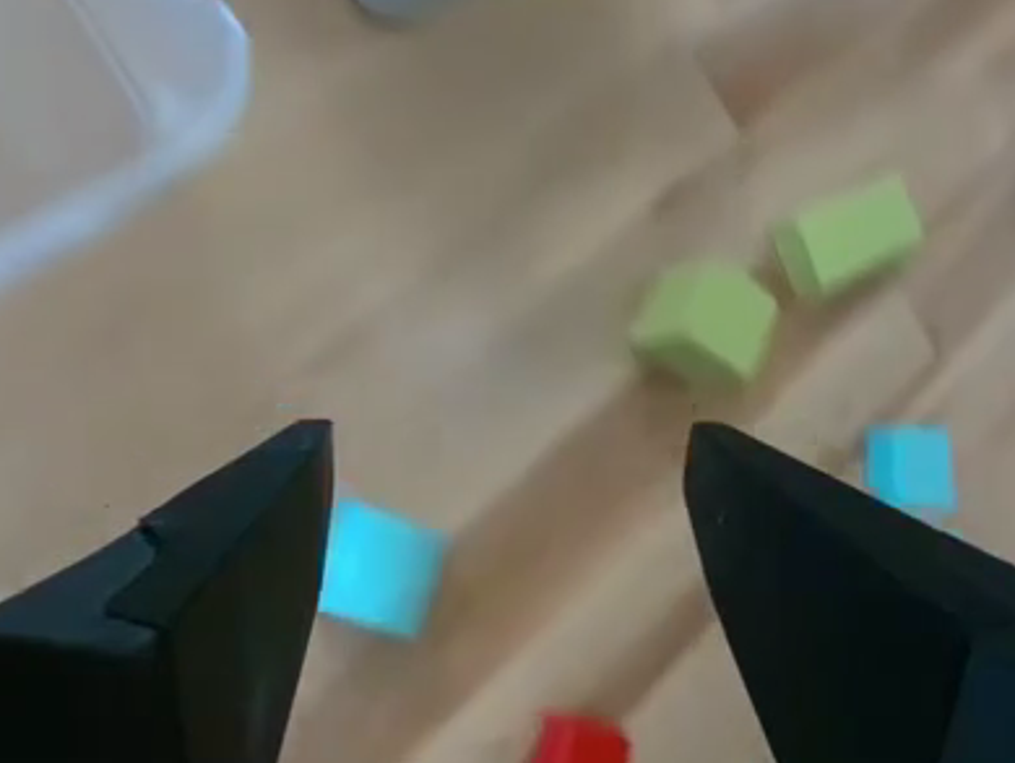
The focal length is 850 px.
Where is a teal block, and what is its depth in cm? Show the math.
Location: (386, 553)
Edge pixels: (359, 625), (395, 517)
Size in pixels = sqrt((395 - 359)**2 + (625 - 517)**2) = 114 px
True size ~ 3.1 cm
Depth = focal length * true size / size in pixels = 850 * 3.1 / 114 = 23.1 cm
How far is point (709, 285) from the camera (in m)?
0.275
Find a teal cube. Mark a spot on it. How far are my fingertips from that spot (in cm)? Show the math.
Where the fingertips would meet: pixel (526, 465), depth ~ 11.0 cm
Teal cube: pixel (906, 449), depth ~ 32.2 cm
Ahead = object depth - fingertip depth = 32.2 - 11.0 = 21.2 cm
Right of the fingertips ~ 16.6 cm
Down from the fingertips ~ 3.1 cm
Total distance = sqrt(ahead**2 + right**2 + down**2) = sqrt(21.2**2 + 16.6**2 + 3.1**2) = 27.1 cm
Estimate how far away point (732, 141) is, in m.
0.322
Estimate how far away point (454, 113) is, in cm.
27.9
